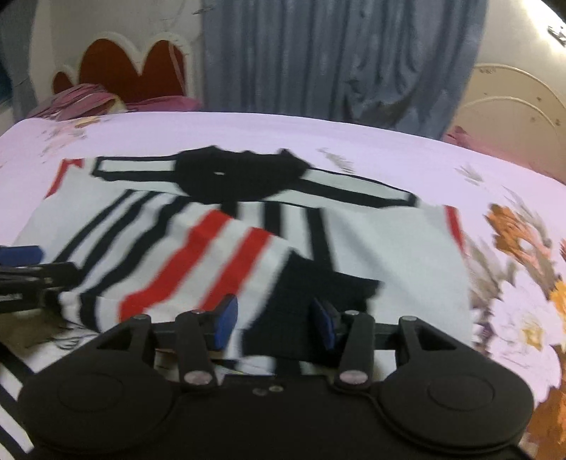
Which is the far one, the spot at x=358, y=165 or the spot at x=329, y=76?
1: the spot at x=358, y=165
2: the spot at x=329, y=76
Answer: 2
What's the depth of the spot at x=243, y=96 in this frame?
1: 130 centimeters
2: 54 centimeters
3: 34 centimeters
4: 84 centimeters
Answer: 1
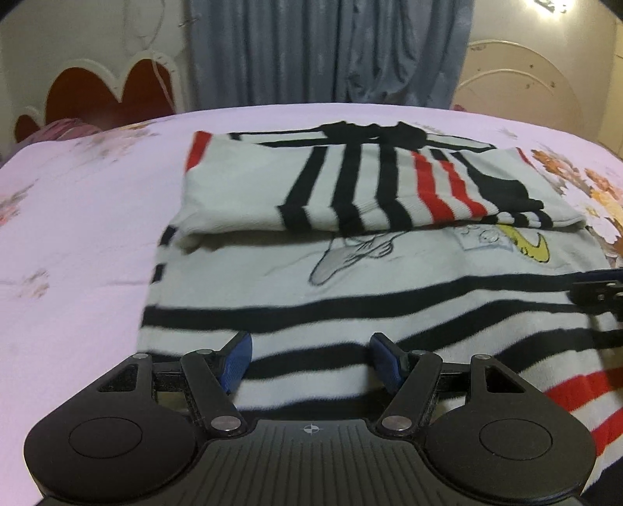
Which is the far one, the spot at x=370, y=86 or the spot at x=241, y=271?
1: the spot at x=370, y=86
2: the spot at x=241, y=271
Answer: 1
What's the depth of the spot at x=183, y=111 in this frame?
1: 130 centimeters
2: 268 centimeters
Answer: 1
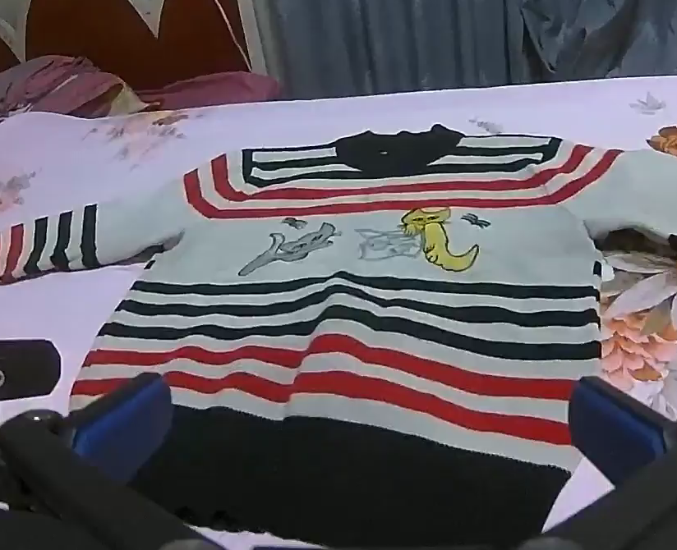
Which is the far one, the spot at x=253, y=384 or the spot at x=0, y=288?
1: the spot at x=253, y=384
2: the spot at x=0, y=288
Answer: 2
What's the depth of the spot at x=535, y=181 in this frame?
1: 61 centimeters
2: 113 centimeters
3: 33 centimeters
4: 210 centimeters
Answer: 1
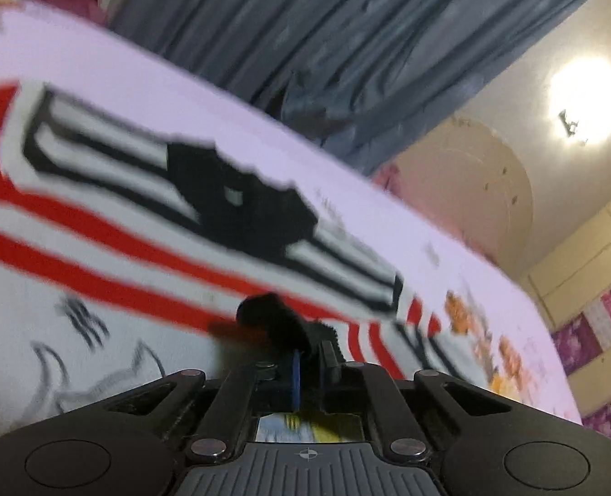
Which is the far one, the spot at x=527, y=109 or the spot at x=101, y=46?
1: the spot at x=101, y=46
2: the spot at x=527, y=109
Answer: 2
What's the depth of the spot at x=489, y=109 in this frame?
1: 453 centimeters
2: 793 centimeters
3: 258 centimeters
4: 147 centimeters
Answer: 4
